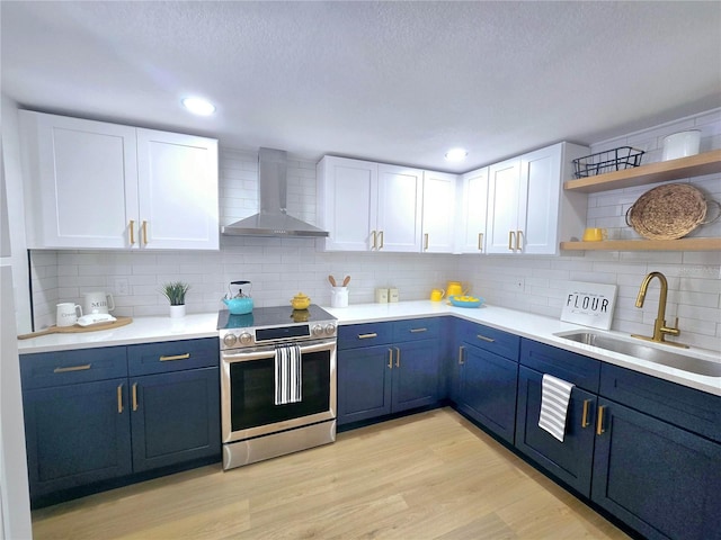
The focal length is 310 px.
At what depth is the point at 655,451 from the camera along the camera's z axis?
60.1 inches

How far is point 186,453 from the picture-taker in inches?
80.7

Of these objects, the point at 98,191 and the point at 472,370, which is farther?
the point at 472,370

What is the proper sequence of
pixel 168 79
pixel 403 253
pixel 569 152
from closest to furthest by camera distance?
pixel 168 79 < pixel 569 152 < pixel 403 253

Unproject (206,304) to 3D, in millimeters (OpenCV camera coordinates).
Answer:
(-1316, 294, 2660)

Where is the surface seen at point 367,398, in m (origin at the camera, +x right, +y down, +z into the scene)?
(0.06, 1.07, 2.59)

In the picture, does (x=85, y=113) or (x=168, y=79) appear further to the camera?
(x=85, y=113)

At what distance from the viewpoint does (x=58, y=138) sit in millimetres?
1907

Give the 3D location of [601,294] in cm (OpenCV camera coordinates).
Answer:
(181, 18, 235)

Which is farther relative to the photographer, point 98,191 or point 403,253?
point 403,253

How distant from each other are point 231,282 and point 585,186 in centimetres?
284

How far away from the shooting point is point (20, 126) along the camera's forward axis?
1.84 meters

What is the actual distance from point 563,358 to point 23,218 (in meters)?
3.39

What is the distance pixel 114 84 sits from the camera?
64.0 inches

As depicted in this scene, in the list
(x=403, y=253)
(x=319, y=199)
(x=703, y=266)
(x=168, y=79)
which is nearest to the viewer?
(x=168, y=79)

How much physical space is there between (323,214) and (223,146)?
1.00 m

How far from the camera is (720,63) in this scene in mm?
1374

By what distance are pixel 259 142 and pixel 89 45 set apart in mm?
1228

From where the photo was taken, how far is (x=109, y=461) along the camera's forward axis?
6.15ft

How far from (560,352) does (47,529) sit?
305 centimetres

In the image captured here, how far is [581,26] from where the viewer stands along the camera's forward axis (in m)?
1.17

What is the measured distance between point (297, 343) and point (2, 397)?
166 cm

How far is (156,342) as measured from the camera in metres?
1.94
